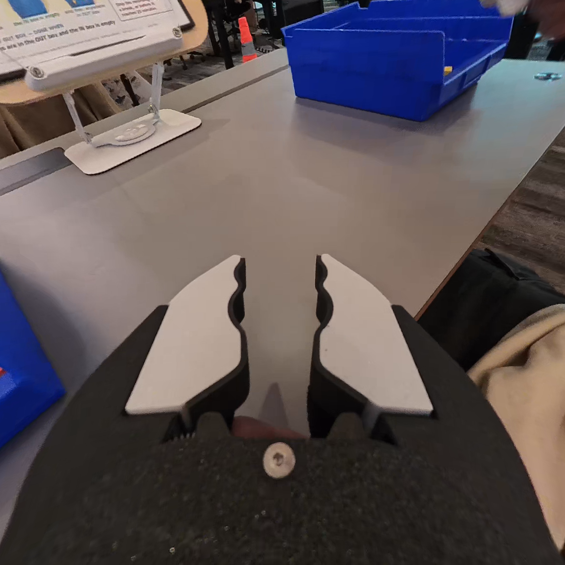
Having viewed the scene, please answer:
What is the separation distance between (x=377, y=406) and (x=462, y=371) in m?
0.03

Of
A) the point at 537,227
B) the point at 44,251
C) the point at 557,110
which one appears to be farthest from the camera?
the point at 537,227

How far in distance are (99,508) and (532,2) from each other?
41.8 centimetres

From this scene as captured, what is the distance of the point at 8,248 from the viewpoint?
1.063ft

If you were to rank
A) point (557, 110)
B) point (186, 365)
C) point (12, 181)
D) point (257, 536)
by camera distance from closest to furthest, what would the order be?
point (257, 536)
point (186, 365)
point (557, 110)
point (12, 181)

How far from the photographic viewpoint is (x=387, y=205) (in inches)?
10.99

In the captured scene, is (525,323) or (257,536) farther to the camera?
(525,323)

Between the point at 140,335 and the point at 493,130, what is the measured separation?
47.0 centimetres

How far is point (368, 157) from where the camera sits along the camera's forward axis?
34.3 centimetres

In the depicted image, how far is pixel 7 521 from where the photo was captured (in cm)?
15.4

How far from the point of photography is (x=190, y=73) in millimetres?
3634

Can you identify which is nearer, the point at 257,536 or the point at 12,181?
the point at 257,536

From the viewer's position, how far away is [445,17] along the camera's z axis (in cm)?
43.1

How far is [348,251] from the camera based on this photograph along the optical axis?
247 millimetres

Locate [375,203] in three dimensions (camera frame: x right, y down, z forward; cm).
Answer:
(10.1, -8.6, 28.4)

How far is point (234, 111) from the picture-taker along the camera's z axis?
20.19 inches

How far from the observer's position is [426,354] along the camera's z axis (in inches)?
2.96

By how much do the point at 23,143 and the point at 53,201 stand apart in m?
1.31

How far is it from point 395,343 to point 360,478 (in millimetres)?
41

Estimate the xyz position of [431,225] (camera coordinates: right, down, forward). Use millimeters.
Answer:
(144, -55, 252)

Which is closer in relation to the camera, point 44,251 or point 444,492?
point 444,492

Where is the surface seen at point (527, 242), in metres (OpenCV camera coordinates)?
(1.053, -0.174, 1.121)

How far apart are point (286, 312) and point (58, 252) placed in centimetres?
28.5
